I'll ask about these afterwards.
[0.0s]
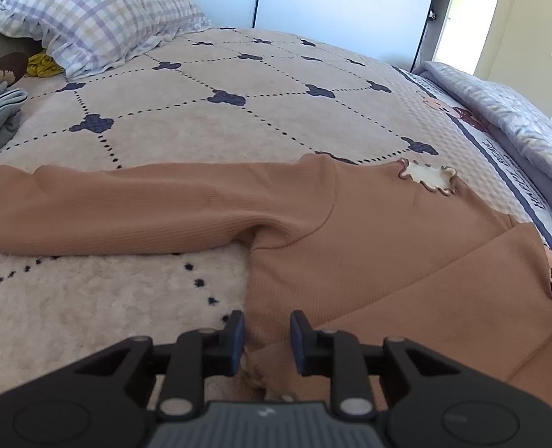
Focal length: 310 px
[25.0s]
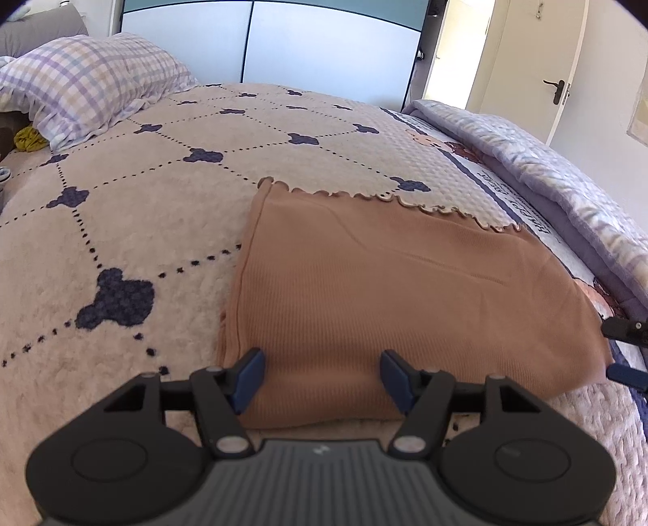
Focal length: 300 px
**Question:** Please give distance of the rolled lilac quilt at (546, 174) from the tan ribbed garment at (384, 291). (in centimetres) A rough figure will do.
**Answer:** 54 cm

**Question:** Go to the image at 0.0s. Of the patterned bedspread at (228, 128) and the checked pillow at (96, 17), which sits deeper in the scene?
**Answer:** the checked pillow

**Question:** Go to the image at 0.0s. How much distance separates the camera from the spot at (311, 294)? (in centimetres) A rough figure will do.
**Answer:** 19 cm

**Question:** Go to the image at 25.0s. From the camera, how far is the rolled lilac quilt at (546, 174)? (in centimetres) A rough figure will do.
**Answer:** 46 cm

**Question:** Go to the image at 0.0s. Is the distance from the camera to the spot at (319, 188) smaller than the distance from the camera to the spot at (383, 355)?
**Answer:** no

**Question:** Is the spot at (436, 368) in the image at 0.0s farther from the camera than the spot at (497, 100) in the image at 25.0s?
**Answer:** no

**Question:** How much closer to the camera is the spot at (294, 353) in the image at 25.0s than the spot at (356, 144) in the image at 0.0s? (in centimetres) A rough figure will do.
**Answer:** 25 cm

